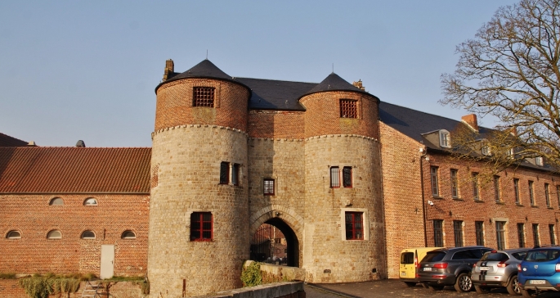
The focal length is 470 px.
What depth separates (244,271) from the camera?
20.4 meters

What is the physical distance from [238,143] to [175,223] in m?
4.60

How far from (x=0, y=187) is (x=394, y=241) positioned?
66.9 feet

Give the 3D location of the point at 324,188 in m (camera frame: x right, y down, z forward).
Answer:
(2.14, 1.89, 22.41)

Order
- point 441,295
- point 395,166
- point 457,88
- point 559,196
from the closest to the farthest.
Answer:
point 441,295 → point 457,88 → point 395,166 → point 559,196

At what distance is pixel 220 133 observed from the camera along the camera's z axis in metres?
21.4

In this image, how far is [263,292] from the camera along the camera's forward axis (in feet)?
29.5

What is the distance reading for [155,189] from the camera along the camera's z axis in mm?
21540

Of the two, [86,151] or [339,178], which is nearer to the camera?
[339,178]

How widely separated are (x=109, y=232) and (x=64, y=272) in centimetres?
279

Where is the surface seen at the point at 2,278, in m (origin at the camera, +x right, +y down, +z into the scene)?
(-13.00, 6.06, 22.01)

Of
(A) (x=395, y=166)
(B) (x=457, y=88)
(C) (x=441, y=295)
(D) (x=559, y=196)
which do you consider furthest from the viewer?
(D) (x=559, y=196)

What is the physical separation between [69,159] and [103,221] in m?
5.08

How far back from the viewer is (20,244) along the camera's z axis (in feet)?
77.4

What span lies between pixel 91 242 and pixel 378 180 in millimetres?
14732

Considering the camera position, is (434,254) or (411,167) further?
(411,167)

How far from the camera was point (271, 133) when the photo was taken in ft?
77.7

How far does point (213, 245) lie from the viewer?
796 inches

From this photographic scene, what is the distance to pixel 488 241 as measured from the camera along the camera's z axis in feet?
90.2

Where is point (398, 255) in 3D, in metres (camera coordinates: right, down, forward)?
(5.74, 5.12, 22.73)

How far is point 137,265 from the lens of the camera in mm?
23421

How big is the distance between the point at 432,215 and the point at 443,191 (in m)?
1.97

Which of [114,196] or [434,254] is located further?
[114,196]
